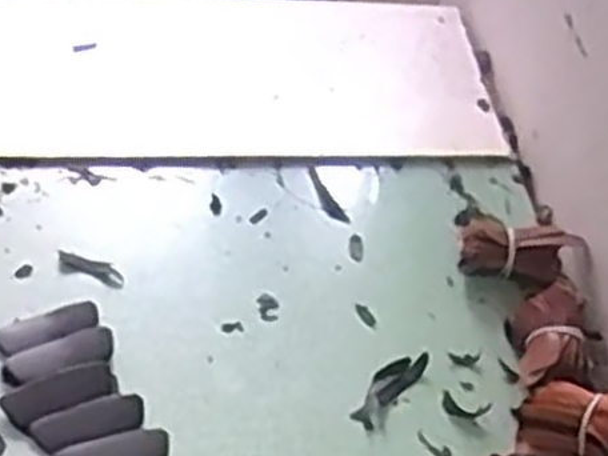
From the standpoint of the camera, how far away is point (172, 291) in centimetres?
72.6

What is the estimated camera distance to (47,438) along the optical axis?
0.629 meters

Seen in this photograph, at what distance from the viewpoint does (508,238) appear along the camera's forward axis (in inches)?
29.66

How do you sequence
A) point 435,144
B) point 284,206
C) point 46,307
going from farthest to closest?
1. point 435,144
2. point 284,206
3. point 46,307

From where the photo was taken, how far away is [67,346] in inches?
26.58

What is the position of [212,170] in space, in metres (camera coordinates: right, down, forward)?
(-0.072, -0.045, 0.807)

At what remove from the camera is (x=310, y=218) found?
0.793 m

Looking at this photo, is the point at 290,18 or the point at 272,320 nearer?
the point at 272,320

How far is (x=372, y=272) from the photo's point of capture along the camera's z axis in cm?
76.3

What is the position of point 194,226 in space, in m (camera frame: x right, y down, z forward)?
(-0.084, -0.001, 0.778)

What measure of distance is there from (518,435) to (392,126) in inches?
12.49

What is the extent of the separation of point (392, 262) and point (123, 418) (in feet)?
0.788

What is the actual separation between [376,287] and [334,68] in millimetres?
248

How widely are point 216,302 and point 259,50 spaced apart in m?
0.282

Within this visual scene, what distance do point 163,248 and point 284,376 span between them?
141 millimetres

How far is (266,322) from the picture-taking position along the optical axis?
28.32 inches

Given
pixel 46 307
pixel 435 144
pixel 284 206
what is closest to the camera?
pixel 46 307

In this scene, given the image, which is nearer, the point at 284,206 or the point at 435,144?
the point at 284,206

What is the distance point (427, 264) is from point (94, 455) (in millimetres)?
290

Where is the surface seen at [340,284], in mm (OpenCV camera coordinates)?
(27, 42, 751)

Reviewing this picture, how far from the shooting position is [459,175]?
2.772ft

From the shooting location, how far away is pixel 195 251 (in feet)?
2.494

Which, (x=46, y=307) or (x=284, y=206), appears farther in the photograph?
(x=284, y=206)
